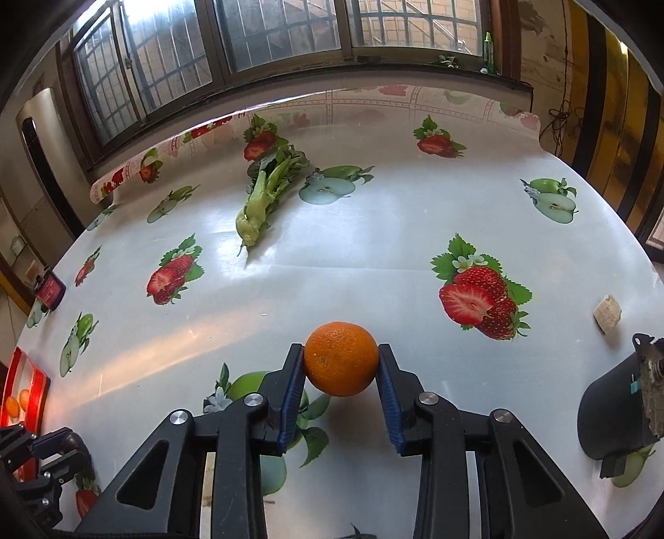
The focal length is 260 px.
If the camera may only move in a straight line, which of the bok choy or the orange at 341,359 is the longer trip to bump?
(a) the orange (b) the bok choy
=> (b)
Calling sorted(objects, key=lambda o: o.y) on pixel coordinates with y pointing down, which is first, the bok choy or the orange at 341,359?
(a) the orange (b) the bok choy
=> (b)
